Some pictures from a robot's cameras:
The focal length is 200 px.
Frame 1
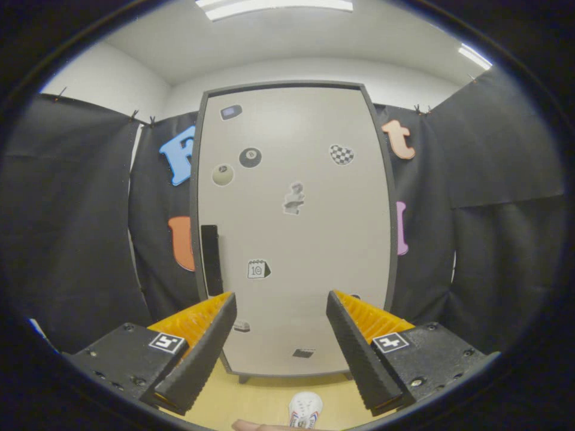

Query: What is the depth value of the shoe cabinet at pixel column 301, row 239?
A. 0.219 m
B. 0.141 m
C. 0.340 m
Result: C. 0.340 m
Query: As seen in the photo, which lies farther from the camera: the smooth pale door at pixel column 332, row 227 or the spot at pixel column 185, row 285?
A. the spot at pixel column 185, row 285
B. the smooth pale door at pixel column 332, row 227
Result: A. the spot at pixel column 185, row 285
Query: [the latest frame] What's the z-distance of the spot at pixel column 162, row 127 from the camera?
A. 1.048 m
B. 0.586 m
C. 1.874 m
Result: A. 1.048 m
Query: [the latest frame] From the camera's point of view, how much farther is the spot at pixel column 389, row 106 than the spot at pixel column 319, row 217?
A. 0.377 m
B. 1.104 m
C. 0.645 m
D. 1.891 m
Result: C. 0.645 m
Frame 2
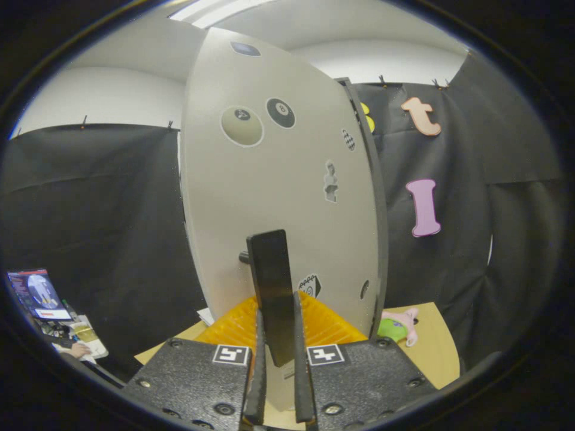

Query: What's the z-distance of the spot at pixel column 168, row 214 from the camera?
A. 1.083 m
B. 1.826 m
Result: A. 1.083 m
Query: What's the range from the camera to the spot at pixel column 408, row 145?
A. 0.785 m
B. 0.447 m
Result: A. 0.785 m
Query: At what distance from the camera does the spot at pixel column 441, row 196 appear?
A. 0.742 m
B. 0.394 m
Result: A. 0.742 m
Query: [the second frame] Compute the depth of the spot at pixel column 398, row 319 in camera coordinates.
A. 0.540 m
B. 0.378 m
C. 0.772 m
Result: A. 0.540 m
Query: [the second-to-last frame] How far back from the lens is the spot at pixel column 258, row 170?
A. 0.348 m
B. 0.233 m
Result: A. 0.348 m
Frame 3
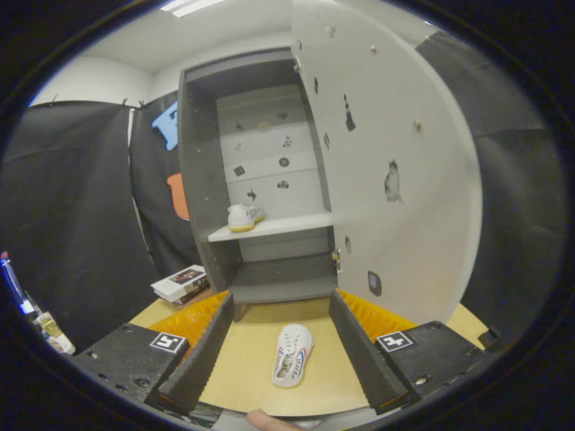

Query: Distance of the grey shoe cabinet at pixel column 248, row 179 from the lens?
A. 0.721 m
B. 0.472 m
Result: A. 0.721 m
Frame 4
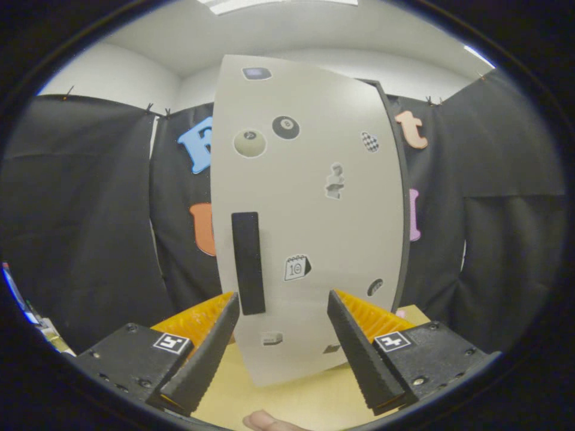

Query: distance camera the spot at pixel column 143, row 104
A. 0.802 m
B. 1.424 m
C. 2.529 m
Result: A. 0.802 m
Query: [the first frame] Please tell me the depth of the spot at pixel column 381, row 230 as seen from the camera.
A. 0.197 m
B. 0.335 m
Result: B. 0.335 m
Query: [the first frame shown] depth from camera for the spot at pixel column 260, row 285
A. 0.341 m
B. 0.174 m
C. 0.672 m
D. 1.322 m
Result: A. 0.341 m
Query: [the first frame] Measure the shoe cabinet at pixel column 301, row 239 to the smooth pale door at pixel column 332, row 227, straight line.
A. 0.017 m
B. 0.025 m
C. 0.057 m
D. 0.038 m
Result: C. 0.057 m
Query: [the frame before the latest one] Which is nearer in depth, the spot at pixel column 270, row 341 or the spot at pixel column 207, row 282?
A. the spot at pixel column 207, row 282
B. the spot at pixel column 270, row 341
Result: B. the spot at pixel column 270, row 341
